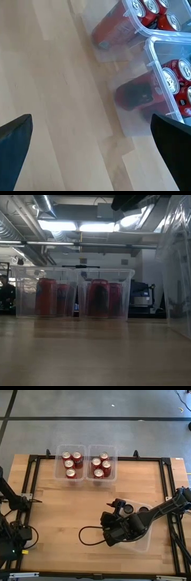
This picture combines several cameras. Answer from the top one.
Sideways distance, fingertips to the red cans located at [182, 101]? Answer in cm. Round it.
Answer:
right: 20 centimetres
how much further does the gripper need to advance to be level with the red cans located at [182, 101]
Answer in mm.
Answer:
roughly 226 millimetres
